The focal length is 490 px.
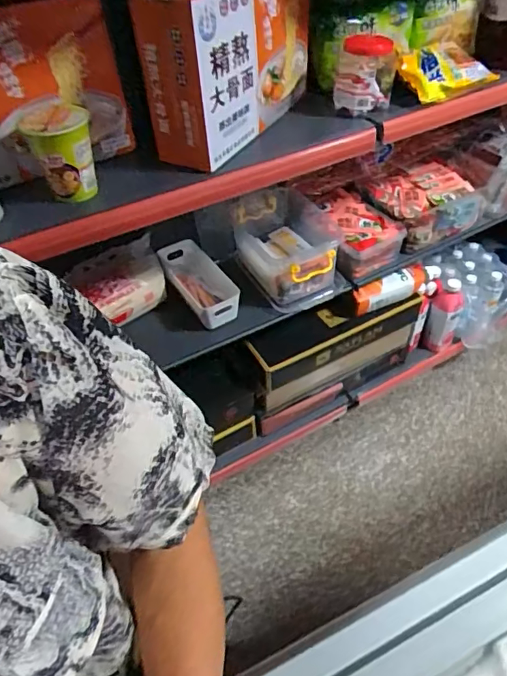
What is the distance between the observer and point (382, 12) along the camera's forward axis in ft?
3.013

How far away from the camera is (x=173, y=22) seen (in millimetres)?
643

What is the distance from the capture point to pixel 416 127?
94.6 centimetres

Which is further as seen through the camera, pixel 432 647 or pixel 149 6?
pixel 149 6

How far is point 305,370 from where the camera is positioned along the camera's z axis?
126.7 cm

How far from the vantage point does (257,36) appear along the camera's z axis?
0.768 metres

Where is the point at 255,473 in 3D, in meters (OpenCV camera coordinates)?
(0.005, 0.400, 1.457)

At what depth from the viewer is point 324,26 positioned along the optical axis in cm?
92.4

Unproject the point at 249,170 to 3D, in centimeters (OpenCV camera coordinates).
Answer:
(-0.7, -27.4, 80.5)

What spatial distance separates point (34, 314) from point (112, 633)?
0.231 meters

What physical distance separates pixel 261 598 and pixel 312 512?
0.864ft

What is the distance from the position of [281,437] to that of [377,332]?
1.290 feet

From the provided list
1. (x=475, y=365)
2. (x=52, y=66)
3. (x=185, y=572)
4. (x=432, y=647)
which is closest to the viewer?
(x=185, y=572)

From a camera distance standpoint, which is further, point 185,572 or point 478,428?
point 478,428

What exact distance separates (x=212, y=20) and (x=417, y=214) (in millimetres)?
726

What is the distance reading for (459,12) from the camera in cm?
97.7

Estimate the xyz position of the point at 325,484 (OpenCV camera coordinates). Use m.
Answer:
(0.208, 0.426, 1.429)

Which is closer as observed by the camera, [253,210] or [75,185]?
[75,185]

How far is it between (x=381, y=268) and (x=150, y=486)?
3.473 feet

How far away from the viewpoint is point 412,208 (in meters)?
1.225

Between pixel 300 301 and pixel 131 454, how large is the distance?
2.975 feet

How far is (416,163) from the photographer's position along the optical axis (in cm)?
132.6

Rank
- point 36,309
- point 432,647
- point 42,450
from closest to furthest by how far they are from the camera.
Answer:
point 36,309, point 42,450, point 432,647
